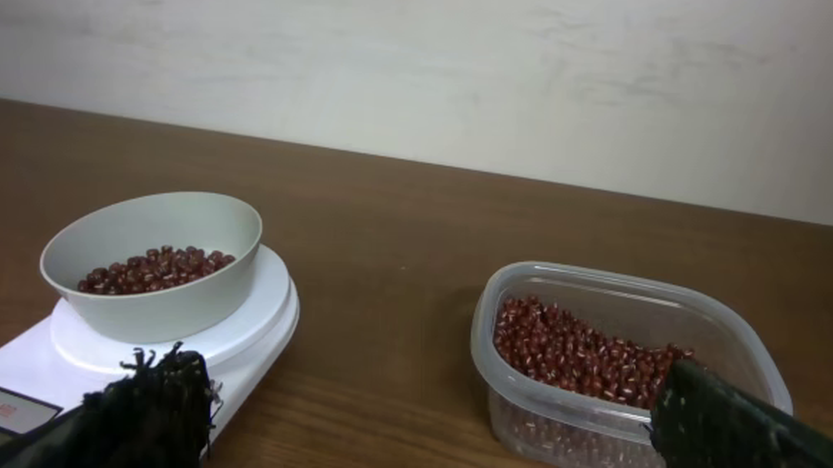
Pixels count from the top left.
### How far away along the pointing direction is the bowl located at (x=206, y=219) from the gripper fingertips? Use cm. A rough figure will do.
23 cm

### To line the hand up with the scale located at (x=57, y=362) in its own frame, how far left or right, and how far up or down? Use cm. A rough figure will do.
23 cm to the left and 12 cm down

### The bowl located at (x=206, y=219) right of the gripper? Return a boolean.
false

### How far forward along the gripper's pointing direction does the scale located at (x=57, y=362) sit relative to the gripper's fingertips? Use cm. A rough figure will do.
14 cm

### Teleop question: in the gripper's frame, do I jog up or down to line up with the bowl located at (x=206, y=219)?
down

